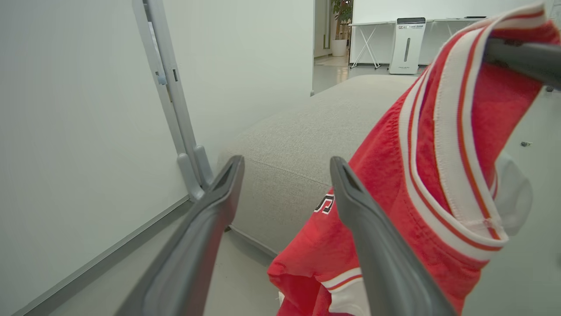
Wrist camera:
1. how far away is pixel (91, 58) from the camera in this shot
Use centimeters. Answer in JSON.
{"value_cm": 46.2}
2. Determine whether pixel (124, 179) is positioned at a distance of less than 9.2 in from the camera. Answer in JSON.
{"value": false}
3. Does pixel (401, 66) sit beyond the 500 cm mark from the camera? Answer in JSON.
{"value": false}
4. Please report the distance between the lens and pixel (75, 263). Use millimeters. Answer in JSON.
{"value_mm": 507}
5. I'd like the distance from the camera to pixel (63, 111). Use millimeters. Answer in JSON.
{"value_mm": 440}
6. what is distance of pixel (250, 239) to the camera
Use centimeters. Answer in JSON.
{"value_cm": 53.5}
